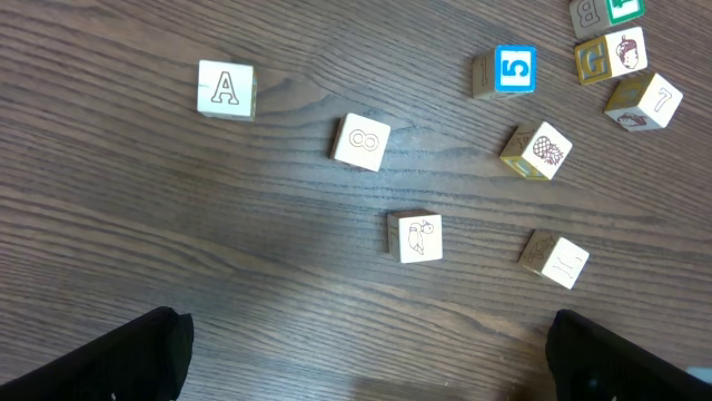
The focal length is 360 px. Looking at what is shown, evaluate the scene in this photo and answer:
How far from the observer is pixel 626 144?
299 millimetres

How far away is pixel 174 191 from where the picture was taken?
23.7 centimetres

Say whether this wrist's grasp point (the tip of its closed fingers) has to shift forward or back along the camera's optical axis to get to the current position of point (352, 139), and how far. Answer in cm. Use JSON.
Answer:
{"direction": "forward", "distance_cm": 13.0}

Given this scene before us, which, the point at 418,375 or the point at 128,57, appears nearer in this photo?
the point at 128,57

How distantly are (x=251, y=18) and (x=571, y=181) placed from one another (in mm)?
270

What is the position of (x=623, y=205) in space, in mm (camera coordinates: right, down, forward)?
(226, 3, 304)

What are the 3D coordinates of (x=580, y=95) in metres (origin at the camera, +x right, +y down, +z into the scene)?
(0.178, -0.085, 0.286)

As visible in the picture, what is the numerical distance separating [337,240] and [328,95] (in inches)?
4.00

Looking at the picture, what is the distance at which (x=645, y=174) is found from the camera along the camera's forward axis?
12.00 inches

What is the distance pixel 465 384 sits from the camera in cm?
29.1

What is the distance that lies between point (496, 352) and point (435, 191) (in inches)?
5.68

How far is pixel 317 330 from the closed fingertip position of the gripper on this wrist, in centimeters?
18.1

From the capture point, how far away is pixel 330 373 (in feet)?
0.882

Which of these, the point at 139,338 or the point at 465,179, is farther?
the point at 465,179

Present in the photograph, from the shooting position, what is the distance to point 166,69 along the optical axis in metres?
0.229

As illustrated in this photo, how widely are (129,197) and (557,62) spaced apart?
325 millimetres

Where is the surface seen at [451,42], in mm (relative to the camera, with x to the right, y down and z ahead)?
(68, -116, 263)

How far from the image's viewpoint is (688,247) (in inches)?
12.62

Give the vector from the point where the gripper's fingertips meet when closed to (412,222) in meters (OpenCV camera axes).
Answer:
(0.037, -0.020, 0.142)

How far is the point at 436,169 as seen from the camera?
27.0 centimetres

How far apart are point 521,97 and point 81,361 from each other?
0.296m

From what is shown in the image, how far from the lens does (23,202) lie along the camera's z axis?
0.725ft

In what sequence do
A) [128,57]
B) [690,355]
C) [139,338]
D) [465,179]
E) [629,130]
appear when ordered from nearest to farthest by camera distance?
[139,338]
[128,57]
[465,179]
[629,130]
[690,355]

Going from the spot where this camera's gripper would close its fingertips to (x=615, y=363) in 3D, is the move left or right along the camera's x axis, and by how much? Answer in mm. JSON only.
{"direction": "right", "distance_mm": 50}

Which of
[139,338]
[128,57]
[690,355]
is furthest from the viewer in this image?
[690,355]

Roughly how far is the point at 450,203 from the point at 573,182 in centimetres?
10.9
